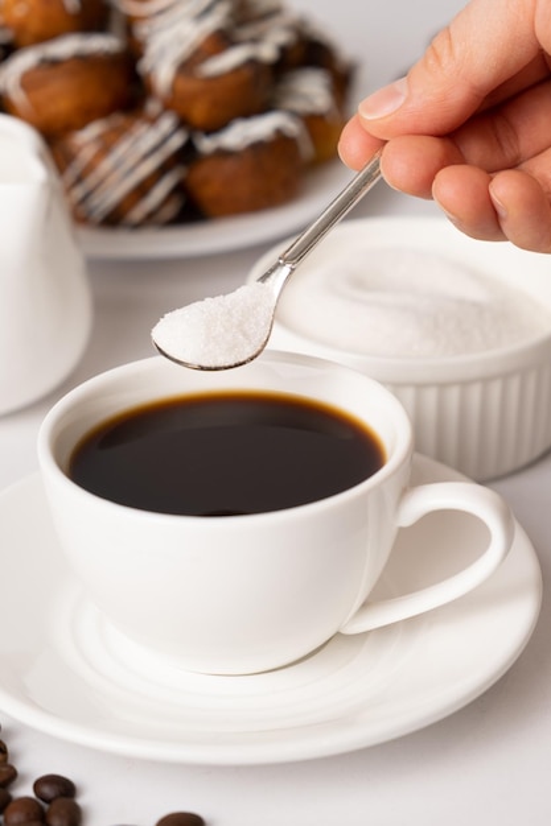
### Need to know how long the white coffee cup is before moving on. No need to be exact. Don't use digits.
One hundred three millimetres.

### How wide do my fingers need to spread to hold the white coffee cup? No need to be exact. Don't use digits.
Seventy-three millimetres.

### Ignore everything else; how wide is the cup handle at pixel (457, 581)? No need to be exact. Don't use digits.
Twenty-five millimetres.

